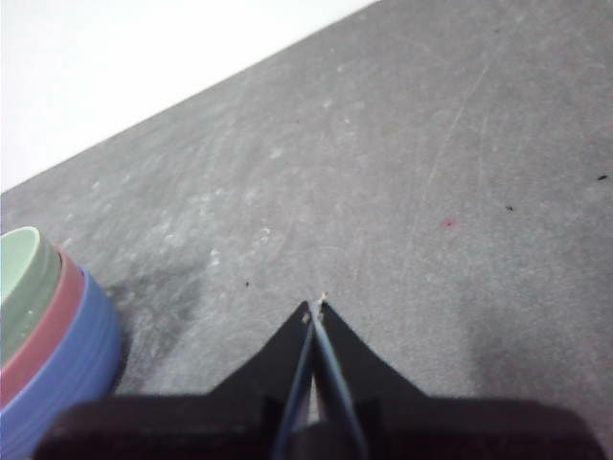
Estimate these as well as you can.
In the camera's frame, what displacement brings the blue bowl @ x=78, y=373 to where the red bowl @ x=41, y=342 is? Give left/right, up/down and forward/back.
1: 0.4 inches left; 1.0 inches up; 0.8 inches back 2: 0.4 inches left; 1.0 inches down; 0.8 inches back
1
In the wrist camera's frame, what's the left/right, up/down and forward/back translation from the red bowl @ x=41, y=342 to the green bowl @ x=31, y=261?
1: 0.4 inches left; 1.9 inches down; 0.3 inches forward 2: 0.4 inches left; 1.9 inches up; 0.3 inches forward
2
